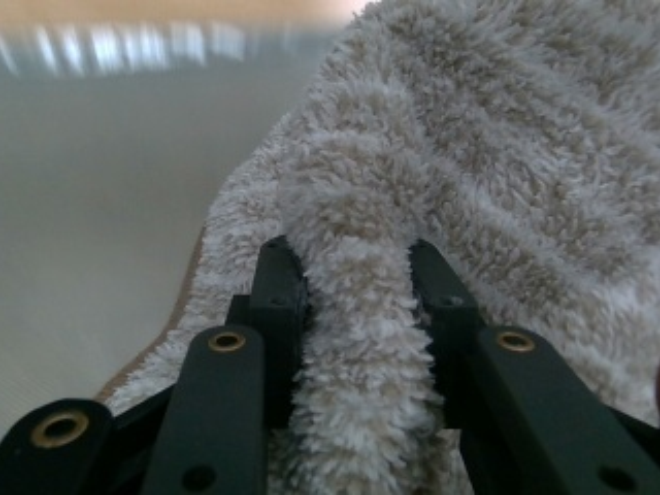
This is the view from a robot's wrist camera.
Depth of the fluffy beige ribbed cloth at (512, 186) from the viewer? Tell me briefly. -> The fluffy beige ribbed cloth at (512, 186) sits about 3.9 inches away.
The fluffy beige ribbed cloth at (512, 186) from the surface at (547, 114), distance? Tell me briefly. -> Looks like 0.7 inches.
need distance the surface at (176, 182) to the surface at (386, 194)
Tell me briefly. -> ~5.9 inches
